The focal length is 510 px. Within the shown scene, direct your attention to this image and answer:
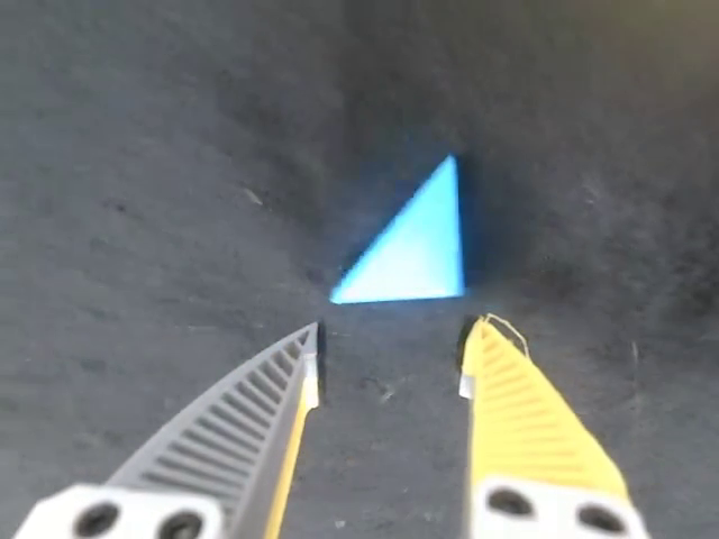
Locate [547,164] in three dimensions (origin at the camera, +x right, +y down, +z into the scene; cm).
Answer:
(4.8, -2.4, 12.3)

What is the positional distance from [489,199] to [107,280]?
121 mm

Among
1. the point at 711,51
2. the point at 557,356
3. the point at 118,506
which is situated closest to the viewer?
the point at 118,506

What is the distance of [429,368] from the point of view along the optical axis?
0.152 m

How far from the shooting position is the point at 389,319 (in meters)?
0.148

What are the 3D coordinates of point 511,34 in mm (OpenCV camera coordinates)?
(37, -51, 114)

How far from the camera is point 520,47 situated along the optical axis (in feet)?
0.377

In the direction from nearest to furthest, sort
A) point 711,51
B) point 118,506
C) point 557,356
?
point 118,506, point 711,51, point 557,356

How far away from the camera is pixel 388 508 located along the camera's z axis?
17.7cm

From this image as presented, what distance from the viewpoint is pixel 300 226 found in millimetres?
143

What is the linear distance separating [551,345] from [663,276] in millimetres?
32

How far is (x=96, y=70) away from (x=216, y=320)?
0.079 meters

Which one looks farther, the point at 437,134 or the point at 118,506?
the point at 437,134

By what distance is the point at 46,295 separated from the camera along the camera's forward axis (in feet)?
0.567

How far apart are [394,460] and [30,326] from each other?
0.439 ft

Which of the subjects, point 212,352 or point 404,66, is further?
point 212,352

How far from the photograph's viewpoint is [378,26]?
0.119 meters

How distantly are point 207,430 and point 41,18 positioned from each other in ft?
0.391

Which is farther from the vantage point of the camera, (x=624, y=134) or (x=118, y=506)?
(x=624, y=134)

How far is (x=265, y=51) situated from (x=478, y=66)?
0.169 feet

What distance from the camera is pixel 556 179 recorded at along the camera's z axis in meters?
0.124

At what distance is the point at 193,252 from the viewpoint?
15.4 centimetres

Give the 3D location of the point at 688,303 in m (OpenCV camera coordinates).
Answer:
(0.086, 0.010, 0.129)
